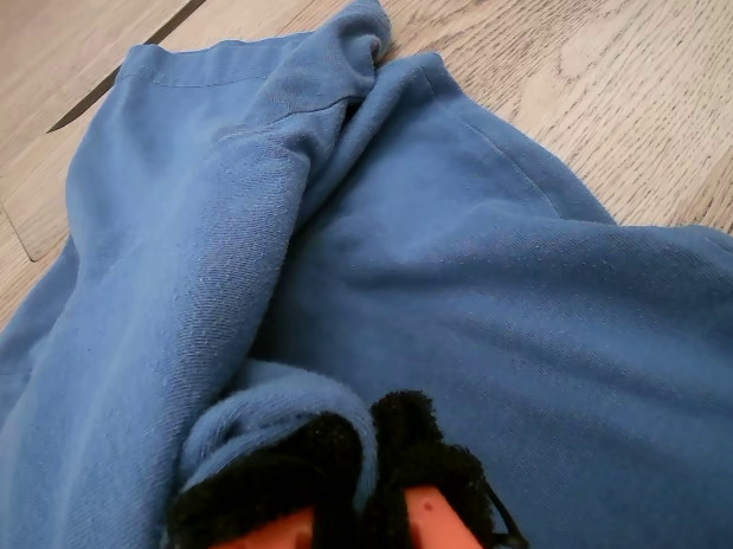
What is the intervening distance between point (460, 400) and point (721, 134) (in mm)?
126

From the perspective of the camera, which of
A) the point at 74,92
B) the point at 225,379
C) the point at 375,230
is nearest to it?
the point at 225,379

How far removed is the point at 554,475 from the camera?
0.115 metres

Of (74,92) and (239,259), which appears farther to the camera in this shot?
(74,92)

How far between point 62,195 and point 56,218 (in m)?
0.015

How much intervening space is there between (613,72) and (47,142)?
0.317m

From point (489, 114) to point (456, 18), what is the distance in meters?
0.069

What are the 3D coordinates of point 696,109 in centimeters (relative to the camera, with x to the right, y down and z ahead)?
(11.5, -5.8, 14.7)

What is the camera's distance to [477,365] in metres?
0.128

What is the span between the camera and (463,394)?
0.127 metres

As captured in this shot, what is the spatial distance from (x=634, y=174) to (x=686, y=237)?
0.037m

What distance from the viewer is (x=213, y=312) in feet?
0.356

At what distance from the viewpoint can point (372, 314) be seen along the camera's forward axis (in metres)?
0.142

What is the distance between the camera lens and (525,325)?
0.127 metres

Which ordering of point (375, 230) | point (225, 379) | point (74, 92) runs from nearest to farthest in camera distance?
point (225, 379), point (375, 230), point (74, 92)

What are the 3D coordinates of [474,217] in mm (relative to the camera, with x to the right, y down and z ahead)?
(37, -20, 141)

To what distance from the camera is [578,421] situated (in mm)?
116

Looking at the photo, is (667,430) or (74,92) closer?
(667,430)

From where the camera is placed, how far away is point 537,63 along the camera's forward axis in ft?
0.564

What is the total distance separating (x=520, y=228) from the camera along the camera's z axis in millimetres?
132

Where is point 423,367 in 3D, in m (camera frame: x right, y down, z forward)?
(0.018, 0.030, 0.132)

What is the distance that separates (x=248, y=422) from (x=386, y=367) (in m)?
0.054

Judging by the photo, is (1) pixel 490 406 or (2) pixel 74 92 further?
(2) pixel 74 92
